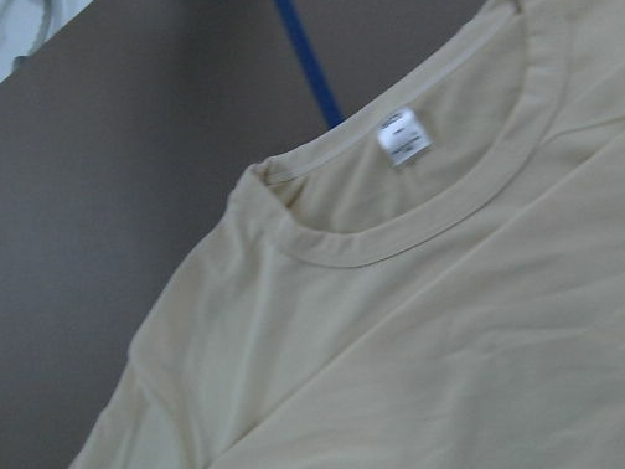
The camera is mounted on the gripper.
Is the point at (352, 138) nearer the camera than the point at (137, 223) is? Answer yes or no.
yes
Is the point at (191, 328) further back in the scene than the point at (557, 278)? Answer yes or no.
yes
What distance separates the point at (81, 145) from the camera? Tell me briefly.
16.2 inches, roughly.
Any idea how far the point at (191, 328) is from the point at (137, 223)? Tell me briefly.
I get 3.2 inches.
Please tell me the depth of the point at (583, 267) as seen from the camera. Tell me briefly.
About 9.9 inches from the camera.
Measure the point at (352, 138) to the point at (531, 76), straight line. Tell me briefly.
Approximately 3.7 inches.
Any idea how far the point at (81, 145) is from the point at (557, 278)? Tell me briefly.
They're about 12.8 inches apart.
